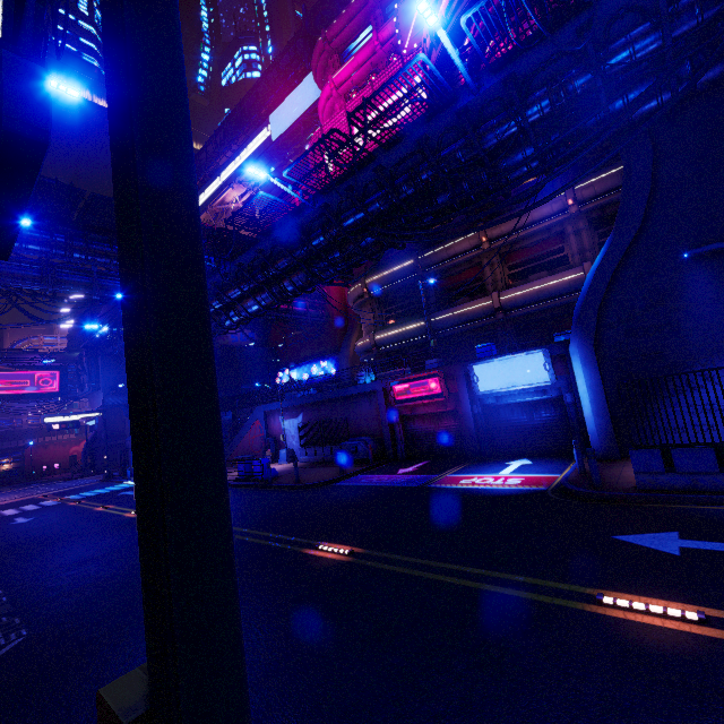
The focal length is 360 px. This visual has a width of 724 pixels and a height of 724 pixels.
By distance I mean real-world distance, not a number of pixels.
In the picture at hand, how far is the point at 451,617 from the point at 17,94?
7.66 meters

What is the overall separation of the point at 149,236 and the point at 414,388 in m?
19.6

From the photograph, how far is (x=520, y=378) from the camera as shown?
16.6 metres

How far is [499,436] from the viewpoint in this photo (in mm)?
18266

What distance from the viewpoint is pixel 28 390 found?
45.7 m

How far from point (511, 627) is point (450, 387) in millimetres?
14665

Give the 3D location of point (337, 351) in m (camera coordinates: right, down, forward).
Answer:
(-2.90, -1.28, 43.16)

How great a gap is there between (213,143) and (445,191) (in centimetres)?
5543

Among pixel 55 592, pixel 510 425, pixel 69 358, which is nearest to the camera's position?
pixel 55 592

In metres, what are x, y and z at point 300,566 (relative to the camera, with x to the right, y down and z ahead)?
(-1.42, 4.70, 8.34)

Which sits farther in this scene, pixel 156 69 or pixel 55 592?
pixel 55 592

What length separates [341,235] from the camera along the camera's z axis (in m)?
16.9

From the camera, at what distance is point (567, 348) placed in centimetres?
1549

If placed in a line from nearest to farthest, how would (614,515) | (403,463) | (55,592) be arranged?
(614,515)
(55,592)
(403,463)

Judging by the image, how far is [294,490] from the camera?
17281mm

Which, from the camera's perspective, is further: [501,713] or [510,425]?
[510,425]

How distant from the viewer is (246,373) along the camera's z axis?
152 feet

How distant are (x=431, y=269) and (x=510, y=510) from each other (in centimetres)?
1932

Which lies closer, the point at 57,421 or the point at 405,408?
the point at 405,408

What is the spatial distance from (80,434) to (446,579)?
81.5 metres

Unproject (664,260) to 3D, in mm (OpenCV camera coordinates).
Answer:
(10221, -3420, 12227)

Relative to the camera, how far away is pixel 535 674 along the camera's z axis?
421 cm

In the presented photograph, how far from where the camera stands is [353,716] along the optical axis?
13.2ft
